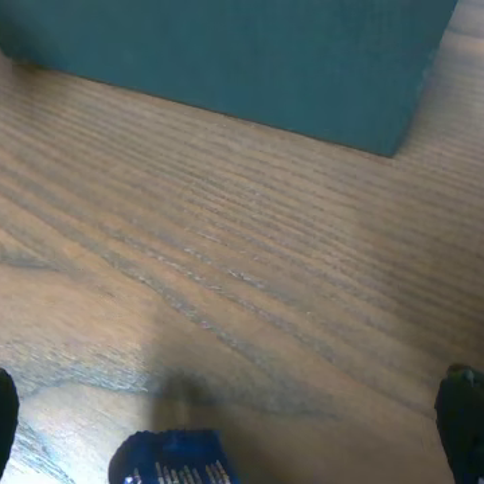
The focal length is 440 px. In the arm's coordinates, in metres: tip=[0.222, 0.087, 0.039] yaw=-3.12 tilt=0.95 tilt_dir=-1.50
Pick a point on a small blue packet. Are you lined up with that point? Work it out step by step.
Small blue packet: at (175, 456)
Going straight down, the gripper lands at: (233, 428)
Offset right in the picture ≈ -0.015 m
Offset up in the picture ≈ -0.010 m
Picture right, in the arm's axes = (cos(yaw), sin(yaw)) = (cos(-3.12), sin(-3.12)) = (-1.000, -0.022)
Picture up, in the arm's axes = (-sin(yaw), cos(yaw)) = (0.022, -1.000)
Move = offset right × picture right + offset up × picture up = -0.015 × (-1.000, -0.022) + (-0.010) × (0.022, -1.000) = (0.015, 0.010) m
Target = tip + move = (0.222, 0.087) + (0.015, 0.010) = (0.237, 0.097) m
Length of the move = √(0.015² + 0.010²) = 0.018 m
Lined up (within 0.02 m)? 0.018 < 0.02, so yes
